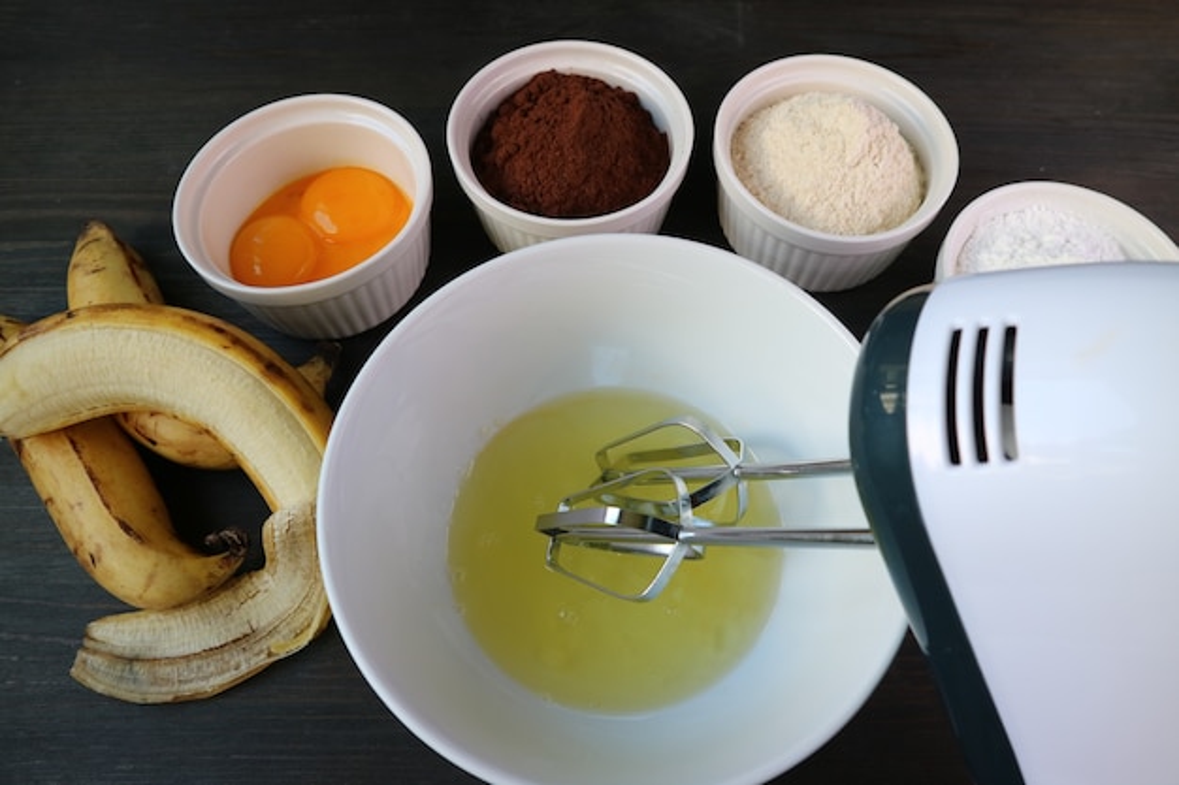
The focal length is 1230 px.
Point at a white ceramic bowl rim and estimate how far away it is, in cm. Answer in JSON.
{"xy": [287, 121], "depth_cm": 45.4}
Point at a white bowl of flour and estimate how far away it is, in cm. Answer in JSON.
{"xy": [820, 164], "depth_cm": 44.2}
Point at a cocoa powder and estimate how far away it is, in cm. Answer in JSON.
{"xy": [569, 147], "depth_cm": 44.0}
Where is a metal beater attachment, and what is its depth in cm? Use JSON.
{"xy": [673, 499], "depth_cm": 39.5}
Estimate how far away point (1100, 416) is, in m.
0.248
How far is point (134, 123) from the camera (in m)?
0.496
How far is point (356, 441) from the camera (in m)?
0.349
